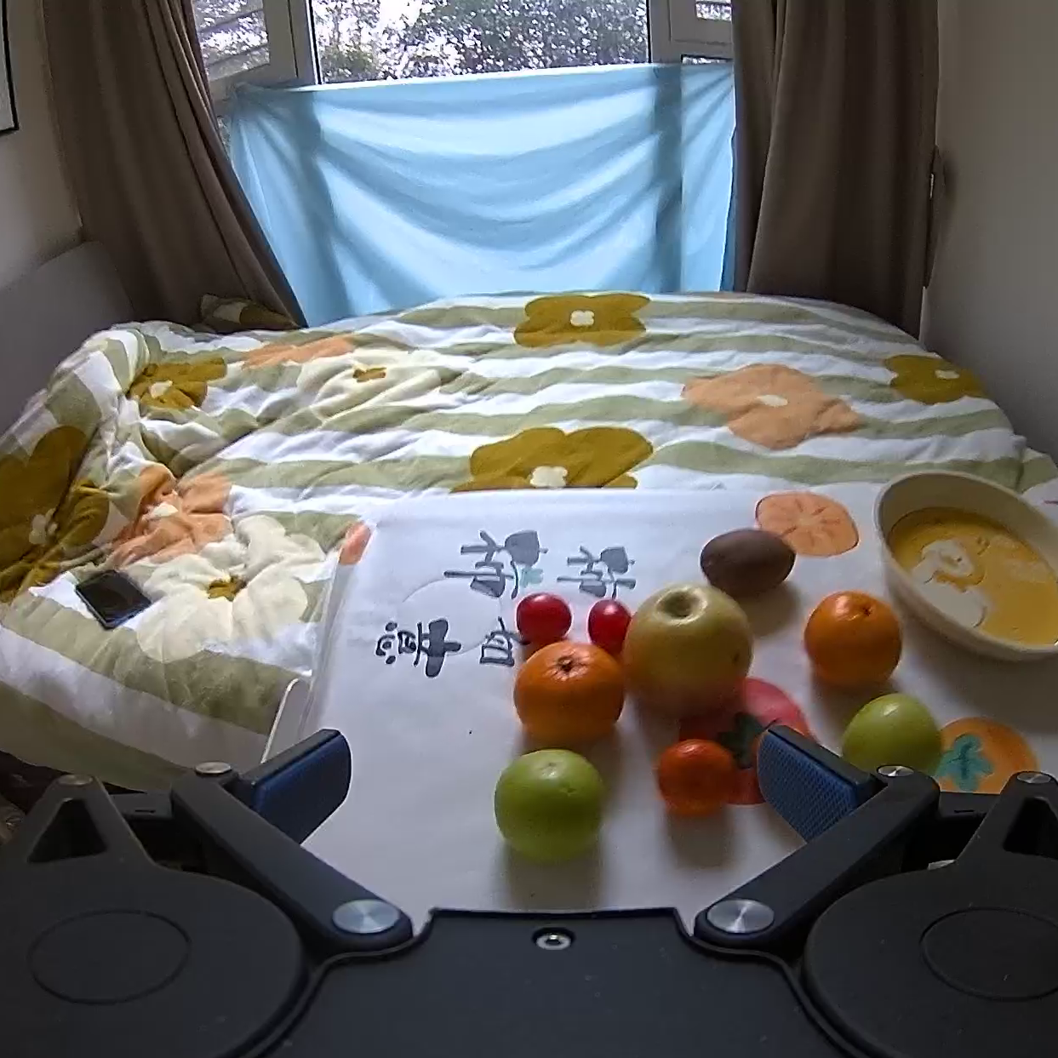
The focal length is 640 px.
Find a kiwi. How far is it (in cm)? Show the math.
Location: (746, 563)
Endpoints: (740, 530), (756, 594)
Span in the image = sqrt((756 - 740)^2 + (594 - 530)^2) = 66 px
Physical span ≈ 4.5 cm
Depth = focal length * physical span / span in the image = 640 * 4.5 / 66 = 43.6 cm
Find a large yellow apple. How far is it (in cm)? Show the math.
Location: (689, 639)
Endpoints: (686, 584), (686, 715)
Span in the image = 715 - 584 = 131 px
Physical span ≈ 7.1 cm
Depth = focal length * physical span / span in the image = 640 * 7.1 / 131 = 34.7 cm
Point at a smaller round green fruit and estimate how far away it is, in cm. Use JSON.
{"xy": [893, 731], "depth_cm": 28.4}
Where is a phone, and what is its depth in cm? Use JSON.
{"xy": [112, 597], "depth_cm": 73.1}
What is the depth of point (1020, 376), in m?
1.027
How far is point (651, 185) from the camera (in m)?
1.409
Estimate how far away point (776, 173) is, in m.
1.210
